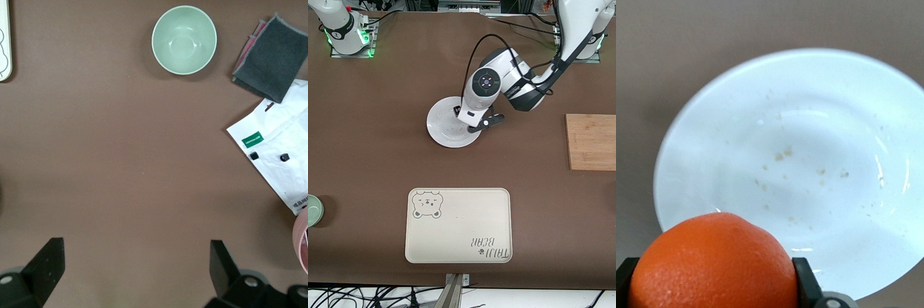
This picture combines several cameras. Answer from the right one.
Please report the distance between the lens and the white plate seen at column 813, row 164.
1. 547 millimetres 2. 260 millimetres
2.
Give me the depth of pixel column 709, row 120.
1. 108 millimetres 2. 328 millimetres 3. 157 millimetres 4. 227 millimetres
4.
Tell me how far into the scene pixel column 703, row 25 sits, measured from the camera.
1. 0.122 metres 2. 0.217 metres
2.
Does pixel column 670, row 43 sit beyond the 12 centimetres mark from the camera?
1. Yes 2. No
1.
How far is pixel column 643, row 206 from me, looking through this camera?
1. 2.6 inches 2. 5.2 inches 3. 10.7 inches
3.
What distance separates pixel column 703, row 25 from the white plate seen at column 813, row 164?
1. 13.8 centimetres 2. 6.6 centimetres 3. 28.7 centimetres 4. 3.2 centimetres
1.
